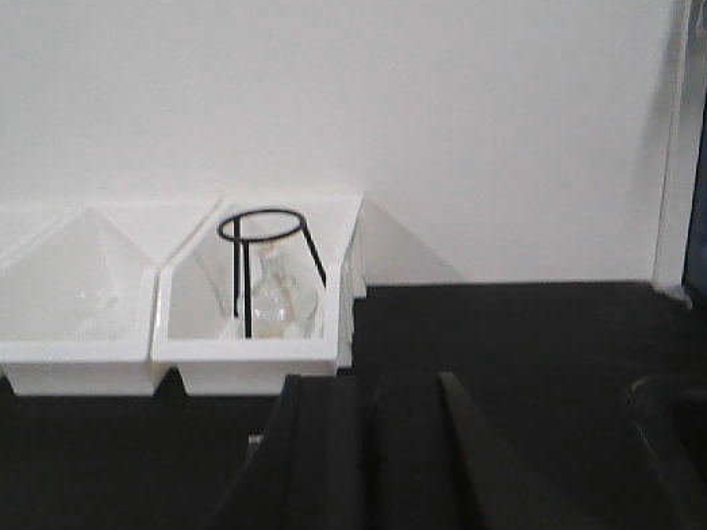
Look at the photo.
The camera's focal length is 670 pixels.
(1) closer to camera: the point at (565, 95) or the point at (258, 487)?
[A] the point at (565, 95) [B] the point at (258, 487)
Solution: B
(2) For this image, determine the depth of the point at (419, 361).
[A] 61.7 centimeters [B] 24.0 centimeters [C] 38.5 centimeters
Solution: A
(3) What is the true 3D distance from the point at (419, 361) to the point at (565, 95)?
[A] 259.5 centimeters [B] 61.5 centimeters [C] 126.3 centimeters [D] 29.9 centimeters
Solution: D
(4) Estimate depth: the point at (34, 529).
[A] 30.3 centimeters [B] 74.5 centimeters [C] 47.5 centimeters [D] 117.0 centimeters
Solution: C
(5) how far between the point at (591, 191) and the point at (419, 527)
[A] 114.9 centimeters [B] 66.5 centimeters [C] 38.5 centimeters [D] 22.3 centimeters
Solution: B
